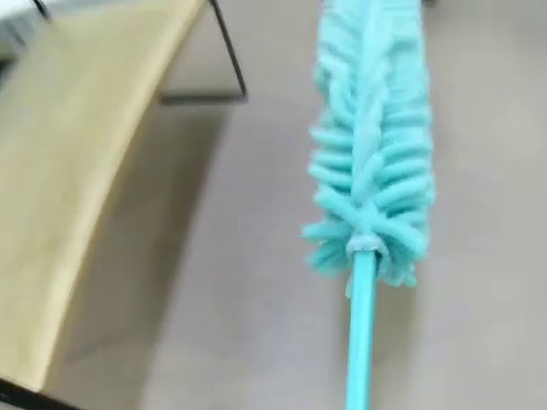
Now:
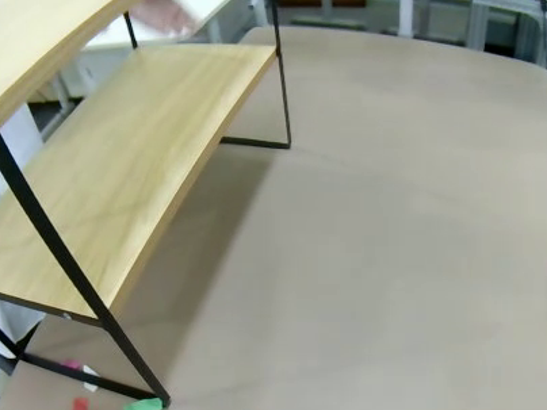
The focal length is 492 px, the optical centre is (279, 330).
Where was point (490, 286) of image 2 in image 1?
[497, 257]
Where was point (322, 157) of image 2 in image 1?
[286, 108]
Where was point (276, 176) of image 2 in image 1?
[232, 137]
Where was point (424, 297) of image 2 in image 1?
[420, 278]
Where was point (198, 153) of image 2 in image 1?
[121, 158]
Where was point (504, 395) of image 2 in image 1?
[517, 395]
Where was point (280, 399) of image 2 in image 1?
out of view
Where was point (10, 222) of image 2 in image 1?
out of view
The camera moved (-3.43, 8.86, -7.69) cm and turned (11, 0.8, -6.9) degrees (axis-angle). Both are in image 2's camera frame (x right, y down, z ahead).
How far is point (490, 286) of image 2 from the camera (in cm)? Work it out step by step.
Same point in image 1: (497, 257)
Lens distortion: too large to triangulate
Depth ≈ 51.3 cm
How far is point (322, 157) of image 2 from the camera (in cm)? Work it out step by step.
Same point in image 1: (286, 108)
Lens distortion: too large to triangulate
Depth ≈ 64.5 cm
